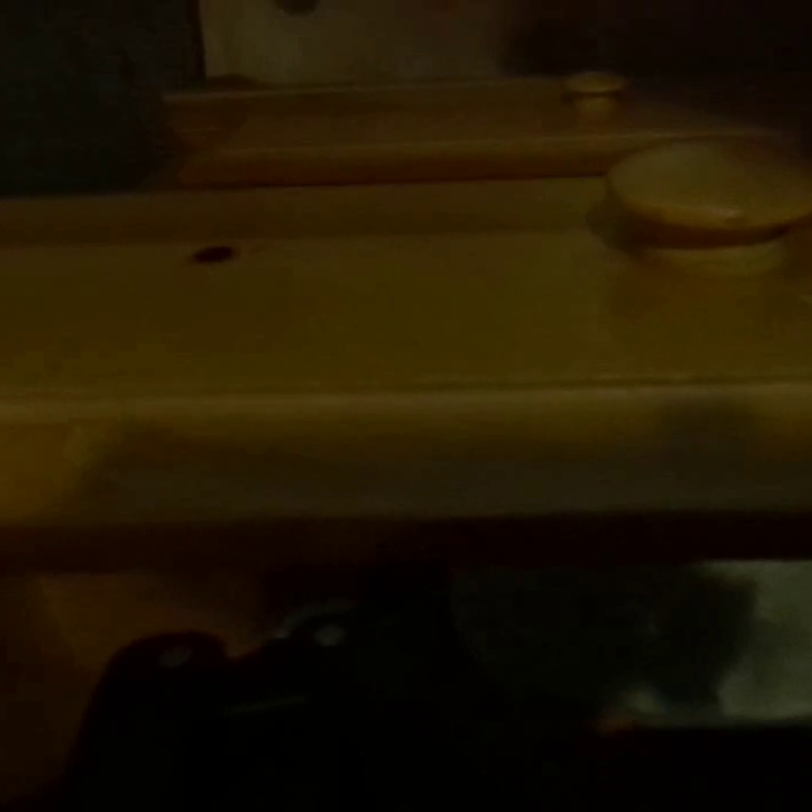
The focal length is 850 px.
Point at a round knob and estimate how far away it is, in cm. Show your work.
Location: (594, 88)
Edges: (565, 95), (622, 95)
Size in the image = 622 - 565 = 57 px
Real size ≈ 3.8 cm
Distance from the camera = focal length * real size / size in the image = 850 * 3.8 / 57 = 56.7 cm
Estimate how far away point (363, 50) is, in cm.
76.9
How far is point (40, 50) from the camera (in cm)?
76.4
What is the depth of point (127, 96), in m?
0.782
